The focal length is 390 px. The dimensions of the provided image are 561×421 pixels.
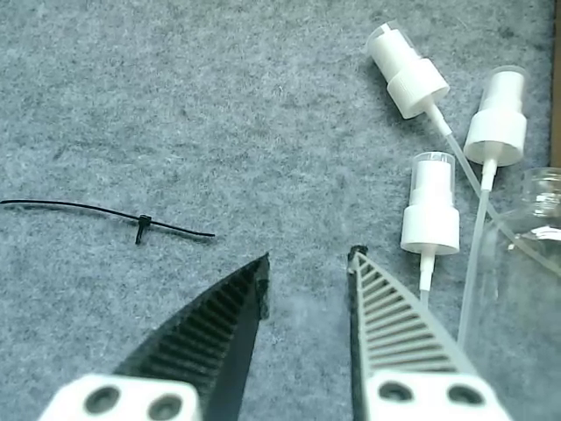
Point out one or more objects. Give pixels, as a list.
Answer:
- black cable tie [144, 222]

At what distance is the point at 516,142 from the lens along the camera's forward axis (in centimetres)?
16.3

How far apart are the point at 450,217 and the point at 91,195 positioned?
16.6cm

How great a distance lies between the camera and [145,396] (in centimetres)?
7.4

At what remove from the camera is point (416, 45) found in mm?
199

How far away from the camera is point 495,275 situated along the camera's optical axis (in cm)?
17.0

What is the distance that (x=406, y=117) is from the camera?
17.8 cm

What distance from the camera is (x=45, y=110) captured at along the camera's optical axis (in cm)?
21.0

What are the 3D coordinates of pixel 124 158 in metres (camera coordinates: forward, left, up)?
(0.199, 0.078, 0.026)

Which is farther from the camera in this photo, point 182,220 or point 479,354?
point 182,220

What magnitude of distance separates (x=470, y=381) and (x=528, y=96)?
0.16 meters

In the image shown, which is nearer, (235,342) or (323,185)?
(235,342)

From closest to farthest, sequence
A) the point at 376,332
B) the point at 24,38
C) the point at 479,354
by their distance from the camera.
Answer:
the point at 376,332 < the point at 479,354 < the point at 24,38

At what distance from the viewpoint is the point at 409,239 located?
6.33 inches

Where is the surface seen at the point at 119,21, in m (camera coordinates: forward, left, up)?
(0.219, 0.088, 0.104)

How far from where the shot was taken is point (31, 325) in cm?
18.3

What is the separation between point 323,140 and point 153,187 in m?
0.09

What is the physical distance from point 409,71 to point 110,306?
0.559 feet
